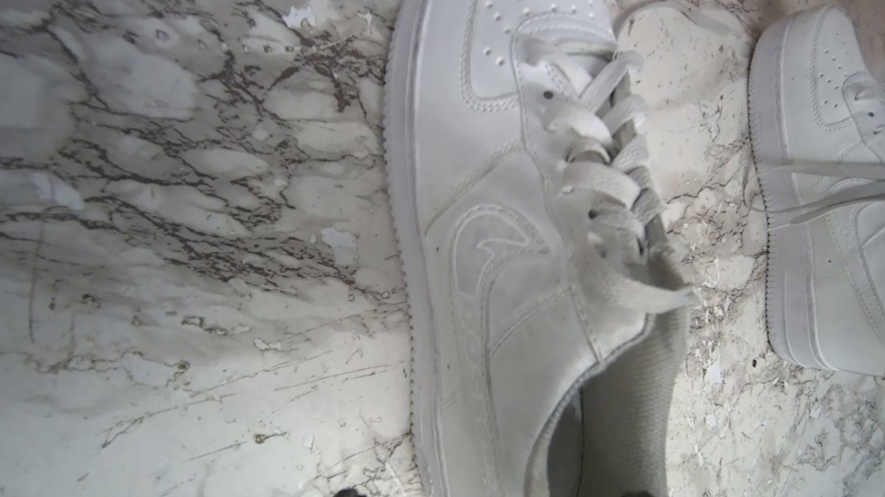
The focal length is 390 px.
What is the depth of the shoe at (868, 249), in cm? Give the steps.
Real span: about 25.8 cm
Edge pixels: (849, 20), (879, 375)
Span in pixels = sqrt((879 - 849)^2 + (375 - 20)^2) = 356 px
Depth = focal length * real span / span in pixels = 390 * 25.8 / 356 = 28.3 cm
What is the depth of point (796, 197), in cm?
32.0
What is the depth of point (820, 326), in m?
0.316
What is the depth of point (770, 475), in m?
0.359
